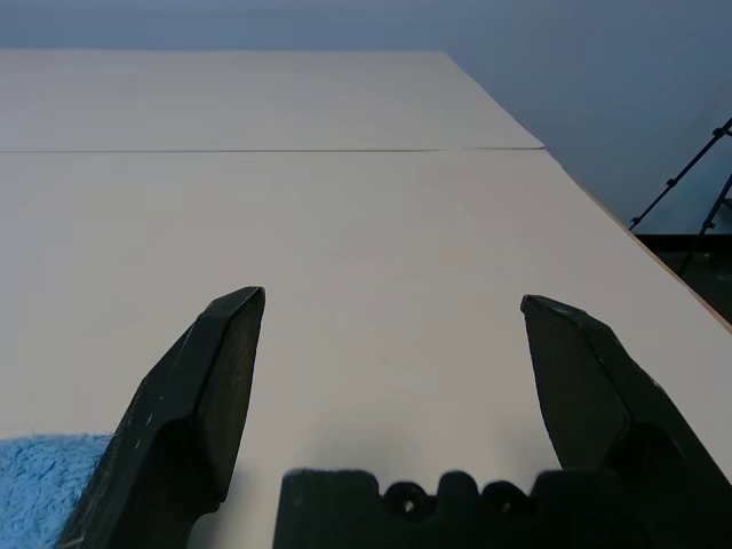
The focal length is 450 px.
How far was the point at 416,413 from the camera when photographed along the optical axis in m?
0.19

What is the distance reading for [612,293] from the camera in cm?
25.0

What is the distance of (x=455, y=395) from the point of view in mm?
198

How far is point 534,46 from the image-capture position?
0.89 metres

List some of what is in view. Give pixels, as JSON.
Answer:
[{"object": "rag", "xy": [46, 486]}]

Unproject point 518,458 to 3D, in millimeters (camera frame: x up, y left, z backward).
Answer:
(-71, -61, -173)

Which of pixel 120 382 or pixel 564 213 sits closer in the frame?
pixel 120 382

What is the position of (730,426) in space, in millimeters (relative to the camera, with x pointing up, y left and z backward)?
(-61, -149, -179)

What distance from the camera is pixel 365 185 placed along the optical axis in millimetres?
375

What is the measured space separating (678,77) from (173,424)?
49.70 inches

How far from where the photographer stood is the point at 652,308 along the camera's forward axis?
0.24 meters

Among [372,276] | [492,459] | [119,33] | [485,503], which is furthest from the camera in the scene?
[119,33]

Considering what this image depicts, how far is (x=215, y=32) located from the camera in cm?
73.9

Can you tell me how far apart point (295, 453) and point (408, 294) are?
0.11 metres

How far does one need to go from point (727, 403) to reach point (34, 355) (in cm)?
32.3

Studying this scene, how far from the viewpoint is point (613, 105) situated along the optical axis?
99.8cm

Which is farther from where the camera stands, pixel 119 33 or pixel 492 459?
pixel 119 33

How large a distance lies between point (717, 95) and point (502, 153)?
3.138 feet
